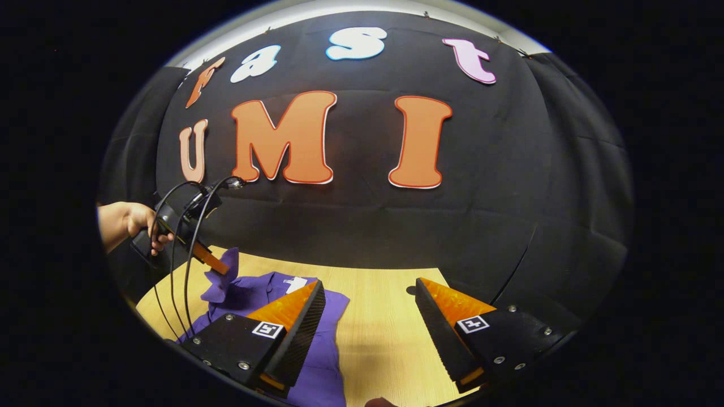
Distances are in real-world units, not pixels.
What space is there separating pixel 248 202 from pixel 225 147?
23.5 centimetres

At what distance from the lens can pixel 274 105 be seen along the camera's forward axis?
38.2 cm

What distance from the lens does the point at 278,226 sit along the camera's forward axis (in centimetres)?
58.2

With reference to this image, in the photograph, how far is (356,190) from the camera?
0.509 meters

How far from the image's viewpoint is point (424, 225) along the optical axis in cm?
56.4

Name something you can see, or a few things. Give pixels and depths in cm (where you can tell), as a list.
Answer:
- worktop (379, 327): 37.3 cm
- garment (323, 350)
- pinched sleeve (224, 280)

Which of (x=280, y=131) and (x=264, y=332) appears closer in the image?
(x=264, y=332)

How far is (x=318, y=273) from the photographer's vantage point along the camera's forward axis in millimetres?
626

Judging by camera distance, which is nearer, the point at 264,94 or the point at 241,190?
the point at 264,94

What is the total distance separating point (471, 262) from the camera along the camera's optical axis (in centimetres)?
61.4

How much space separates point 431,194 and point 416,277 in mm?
352

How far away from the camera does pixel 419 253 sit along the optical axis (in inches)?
24.70

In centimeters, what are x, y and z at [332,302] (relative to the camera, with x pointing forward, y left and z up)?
(46.5, 9.1, -30.7)

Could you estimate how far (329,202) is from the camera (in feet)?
1.734

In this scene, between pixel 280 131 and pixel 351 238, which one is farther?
pixel 351 238

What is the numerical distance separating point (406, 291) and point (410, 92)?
673mm

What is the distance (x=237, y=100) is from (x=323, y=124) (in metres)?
0.332

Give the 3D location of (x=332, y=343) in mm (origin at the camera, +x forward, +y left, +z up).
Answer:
(302, 69, -345)
